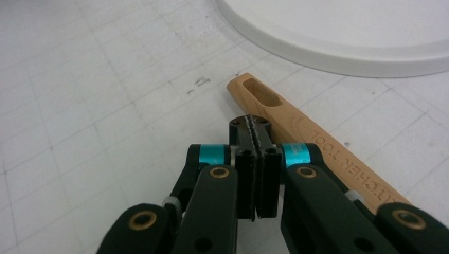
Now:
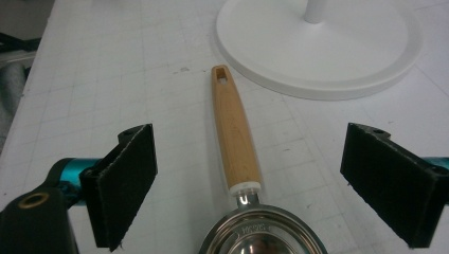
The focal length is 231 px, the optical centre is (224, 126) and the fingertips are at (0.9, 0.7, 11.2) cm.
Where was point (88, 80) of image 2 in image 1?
[33, 152]
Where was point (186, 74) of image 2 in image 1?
[211, 88]
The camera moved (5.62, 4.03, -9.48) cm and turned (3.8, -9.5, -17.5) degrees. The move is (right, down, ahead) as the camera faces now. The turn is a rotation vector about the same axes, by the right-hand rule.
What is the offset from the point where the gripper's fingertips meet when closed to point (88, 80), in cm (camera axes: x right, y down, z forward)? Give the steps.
Same point in image 1: (33, 152)
Lens distortion: small
Without the rotation = (33, 152) rotated by (-3.8, 9.5, 17.5) degrees = (88, 117)
Shift in y = 117 - 80 = 37 px
Pixels from centre = 117 - 126 = -9 px
Depth = (focal length × move down - pixels from centre × move ahead) / shift = (231 × 4.03 - (-9) × (-9.48)) / 37 = (930.93 - 85.32) / 37 = 845.61 / 37 = 22.9 cm
Right of the camera = (x - centre x) × depth / focal length = (88 - 224) × 22.9 / 231 = -13.5 cm
Down from the camera = (y - centre y) × depth / focal length = (80 - 126) × 22.9 / 231 = -4.6 cm
From the fingertips = (right, down, depth) - fingertips = (-13.5, -4.6, 22.9) - (0.9, 0.7, 11.2) = (-14.4, -5.3, 11.7) cm
Between the fingers? no
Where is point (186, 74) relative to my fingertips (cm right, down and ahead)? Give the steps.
Same point in image 1: (211, 88)
Lens distortion: small
Without the rotation = (211, 88) rotated by (-3.8, 9.5, 17.5) degrees = (259, 107)
Shift in x = 259 - 186 = 73 px
Pixels from centre = 259 - 224 = 35 px
Depth = (focal length × move right - pixels from centre × move ahead) / shift = (231 × 5.62 - 35 × (-9.48)) / 73 = (1298.22 - (-331.8)) / 73 = 1630.02 / 73 = 22.3 cm
Right of the camera = (x - centre x) × depth / focal length = (186 - 224) × 22.3 / 231 = -3.7 cm
Down from the camera = (y - centre y) × depth / focal length = (74 - 126) × 22.3 / 231 = -5.0 cm
From the fingertips = (right, down, depth) - fingertips = (-3.7, -5.0, 22.3) - (0.9, 0.7, 11.2) = (-4.6, -5.7, 11.1) cm
Between the fingers? no
